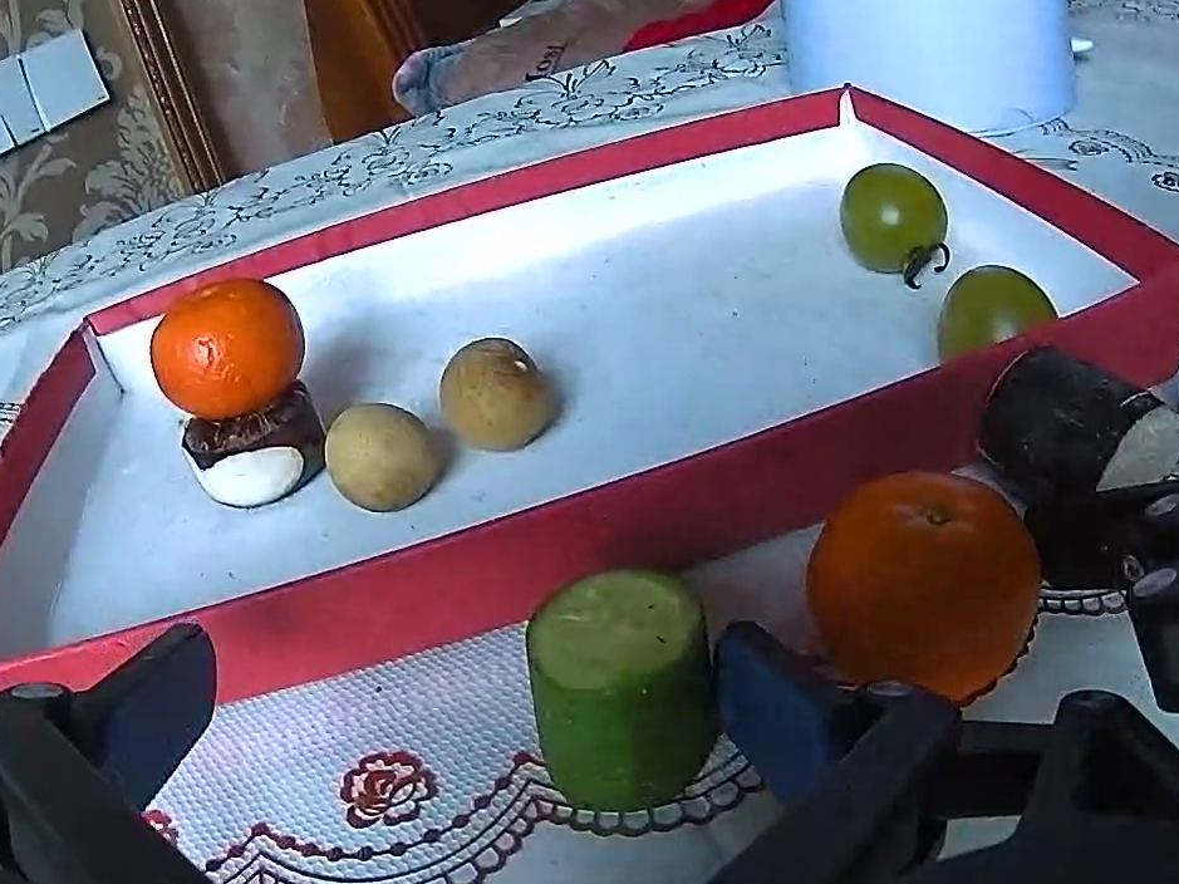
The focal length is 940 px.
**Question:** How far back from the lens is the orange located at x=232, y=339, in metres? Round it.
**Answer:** 0.24

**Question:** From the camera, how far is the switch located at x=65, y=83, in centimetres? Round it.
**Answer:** 90

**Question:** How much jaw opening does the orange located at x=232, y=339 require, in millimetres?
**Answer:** 42

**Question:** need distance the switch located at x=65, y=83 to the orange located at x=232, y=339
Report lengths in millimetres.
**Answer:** 823

